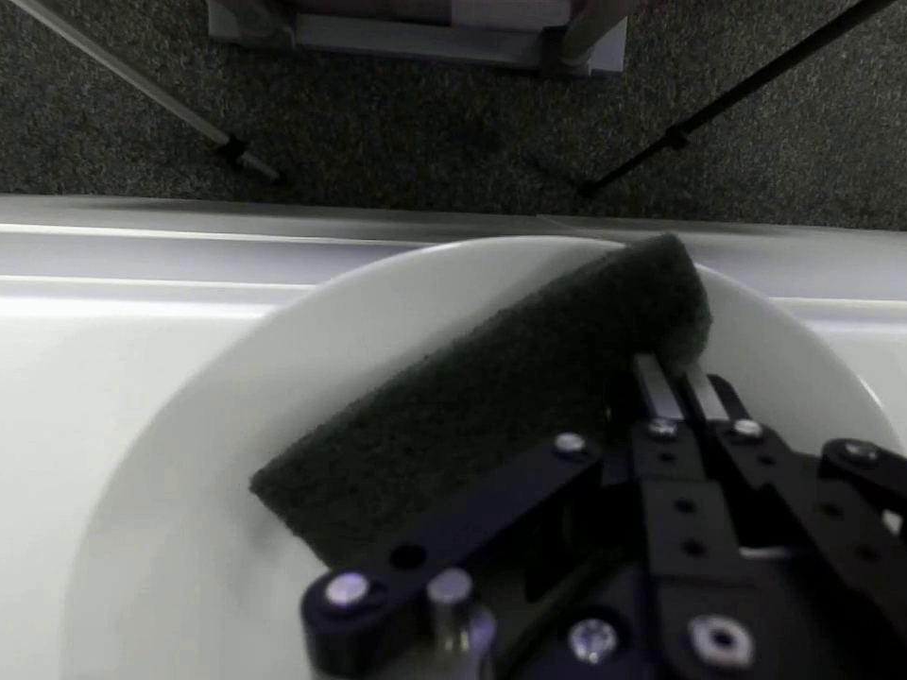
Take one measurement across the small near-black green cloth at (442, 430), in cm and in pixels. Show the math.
True size ≈ 12.3 cm
Edges: (284, 522), (700, 283)
Size in pixels = √((700 - 284)² + (522 - 283)²) = 480 px
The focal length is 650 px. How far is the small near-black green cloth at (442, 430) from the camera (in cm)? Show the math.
Distance from the camera = focal length × true size / size in pixels = 650 × 12.3 / 480 = 16.7 cm
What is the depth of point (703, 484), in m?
0.10
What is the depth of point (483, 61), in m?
0.96
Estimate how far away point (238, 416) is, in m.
0.16
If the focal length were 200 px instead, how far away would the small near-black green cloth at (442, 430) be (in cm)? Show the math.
Distance from the camera = focal length × true size / size in pixels = 200 × 12.3 / 480 = 5.1 cm
